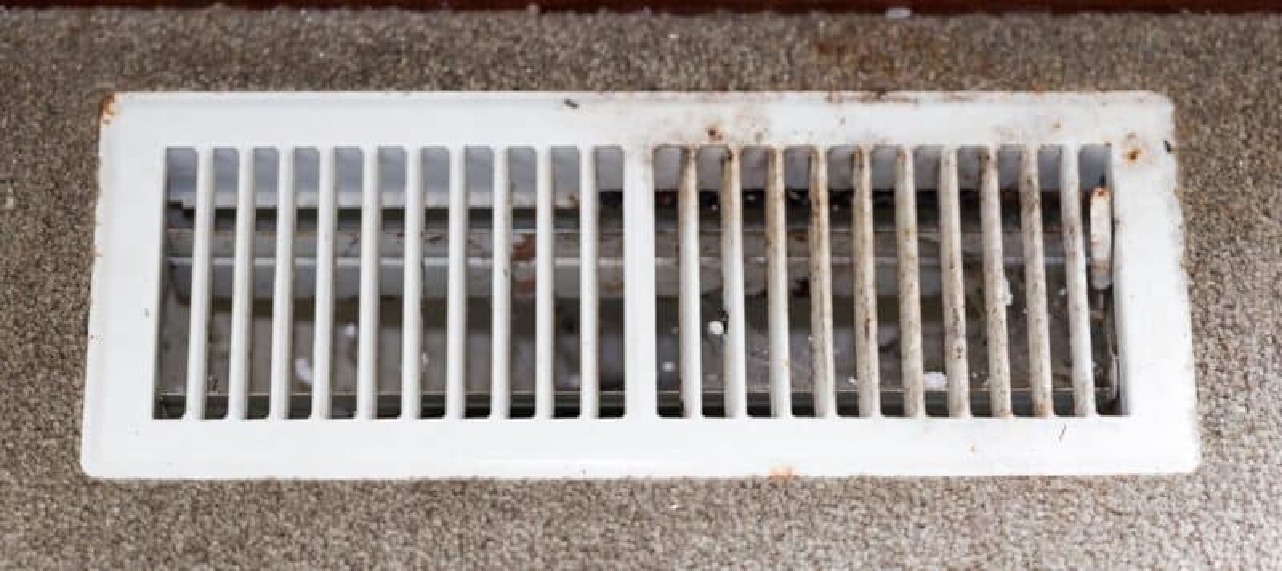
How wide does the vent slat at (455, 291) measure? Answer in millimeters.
5 millimeters
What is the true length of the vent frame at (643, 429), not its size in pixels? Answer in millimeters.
341 millimeters
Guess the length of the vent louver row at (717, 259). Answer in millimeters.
297 millimeters
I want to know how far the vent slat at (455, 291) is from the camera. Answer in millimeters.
644 millimeters
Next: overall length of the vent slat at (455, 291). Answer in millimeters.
84 millimeters
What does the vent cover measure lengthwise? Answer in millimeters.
343 millimeters
